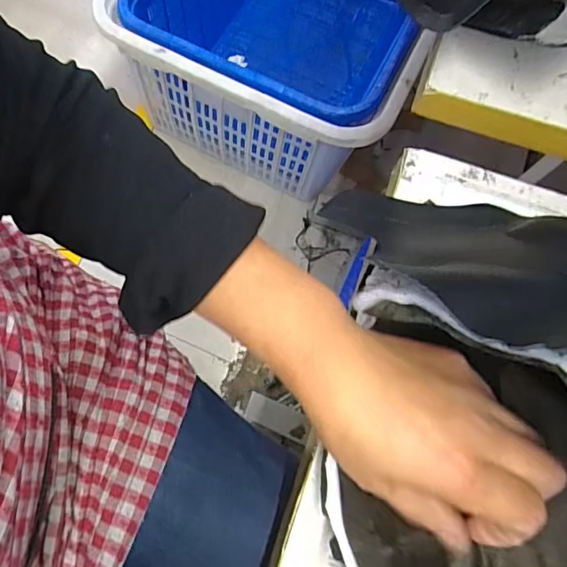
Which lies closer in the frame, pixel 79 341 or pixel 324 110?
pixel 79 341

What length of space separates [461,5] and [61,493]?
47.1 cm

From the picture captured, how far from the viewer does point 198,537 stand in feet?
1.28

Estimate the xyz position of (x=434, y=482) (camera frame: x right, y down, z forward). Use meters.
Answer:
(0.067, 0.090, 0.269)

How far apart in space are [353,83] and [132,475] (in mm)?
1195

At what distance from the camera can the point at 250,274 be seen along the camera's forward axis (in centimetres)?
28.0

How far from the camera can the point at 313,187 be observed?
3.690 ft

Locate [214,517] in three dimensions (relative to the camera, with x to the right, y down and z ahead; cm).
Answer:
(-5.5, 16.8, 39.5)

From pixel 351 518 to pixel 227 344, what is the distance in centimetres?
78.1

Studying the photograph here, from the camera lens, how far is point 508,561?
306 mm

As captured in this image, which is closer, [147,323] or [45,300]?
[147,323]

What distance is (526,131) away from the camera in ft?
1.49

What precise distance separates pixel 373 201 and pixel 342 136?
1.446 ft

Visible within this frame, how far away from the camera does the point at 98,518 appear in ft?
1.28

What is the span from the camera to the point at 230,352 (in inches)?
42.61

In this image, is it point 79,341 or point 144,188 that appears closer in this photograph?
point 144,188

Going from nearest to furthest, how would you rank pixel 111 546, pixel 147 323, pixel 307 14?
1. pixel 147 323
2. pixel 111 546
3. pixel 307 14

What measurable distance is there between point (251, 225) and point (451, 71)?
0.882 ft

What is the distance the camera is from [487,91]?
1.445 feet

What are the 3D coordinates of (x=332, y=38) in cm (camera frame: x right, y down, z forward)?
(13.1, -67.5, 134.1)

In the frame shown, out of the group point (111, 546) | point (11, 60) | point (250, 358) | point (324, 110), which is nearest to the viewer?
point (11, 60)

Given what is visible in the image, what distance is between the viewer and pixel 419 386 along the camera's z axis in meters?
0.29
